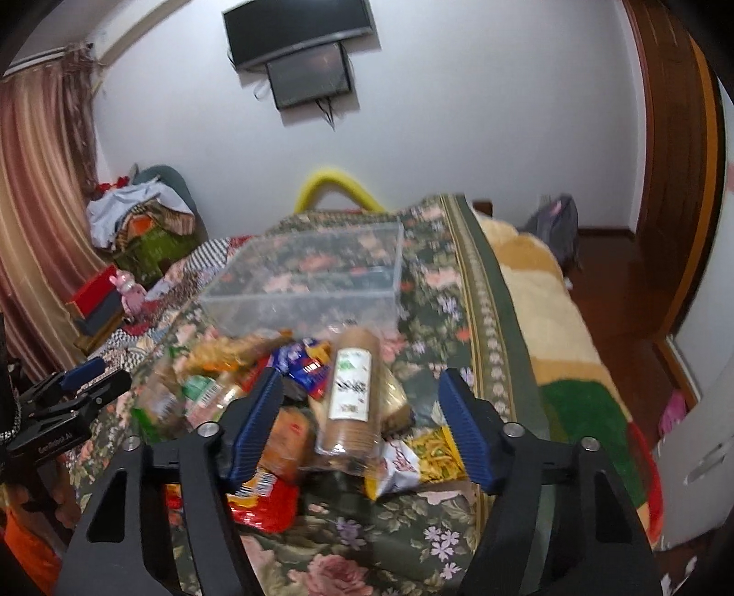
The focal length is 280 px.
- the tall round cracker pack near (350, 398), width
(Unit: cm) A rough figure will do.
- 4cm
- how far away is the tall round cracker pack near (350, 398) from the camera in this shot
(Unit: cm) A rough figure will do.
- 19cm
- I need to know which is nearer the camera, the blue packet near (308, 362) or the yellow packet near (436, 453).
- the yellow packet
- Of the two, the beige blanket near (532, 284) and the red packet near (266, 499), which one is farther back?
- the beige blanket
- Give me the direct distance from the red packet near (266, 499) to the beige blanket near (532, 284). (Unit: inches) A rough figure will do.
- 15in
